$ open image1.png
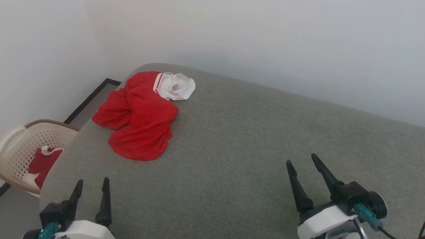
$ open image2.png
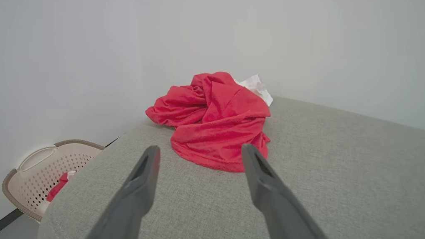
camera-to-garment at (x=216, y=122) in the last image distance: 0.31 meters
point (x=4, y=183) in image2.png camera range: 0.53 meters
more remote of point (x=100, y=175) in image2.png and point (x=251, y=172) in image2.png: point (x=100, y=175) in image2.png
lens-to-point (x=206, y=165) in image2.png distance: 0.30 meters
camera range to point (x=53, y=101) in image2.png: 0.63 meters
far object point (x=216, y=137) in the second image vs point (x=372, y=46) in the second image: point (x=372, y=46) in the second image
